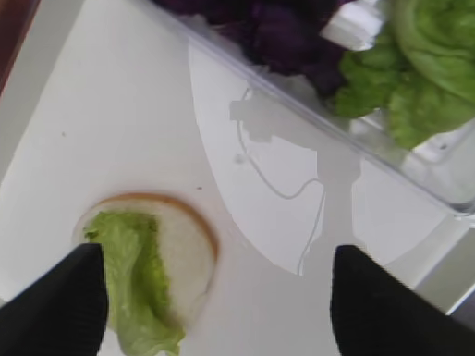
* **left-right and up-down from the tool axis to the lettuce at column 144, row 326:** 1.5 inches to the left; 3.9 inches down
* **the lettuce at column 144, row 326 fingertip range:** 5.5 inches
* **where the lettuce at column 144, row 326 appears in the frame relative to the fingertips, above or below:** below
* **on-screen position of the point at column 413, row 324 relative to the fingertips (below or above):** below
